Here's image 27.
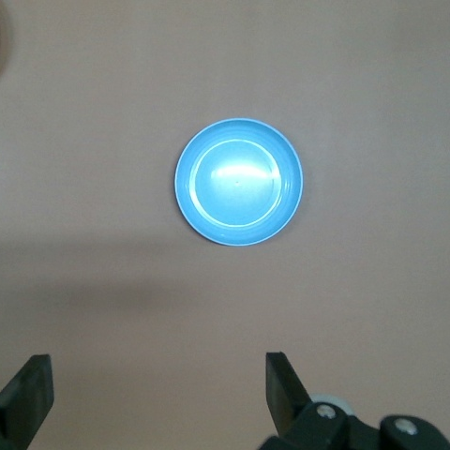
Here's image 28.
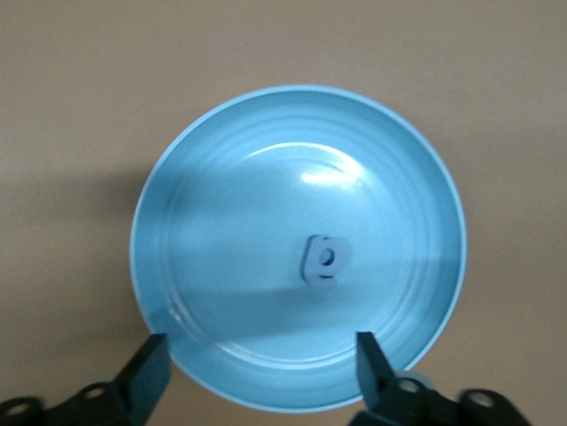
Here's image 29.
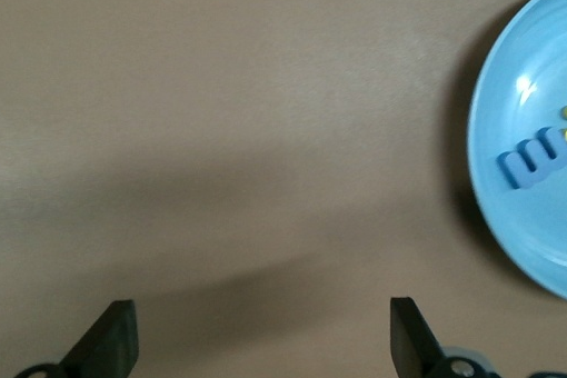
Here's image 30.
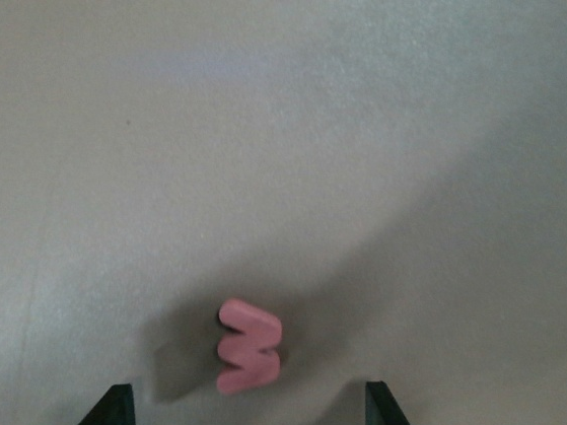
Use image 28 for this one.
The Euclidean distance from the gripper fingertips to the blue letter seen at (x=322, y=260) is 7.3 centimetres.
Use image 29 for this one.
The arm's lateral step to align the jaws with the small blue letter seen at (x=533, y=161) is 15.0 centimetres right.
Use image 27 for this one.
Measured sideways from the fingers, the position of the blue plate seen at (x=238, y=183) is 10.2 centimetres right.
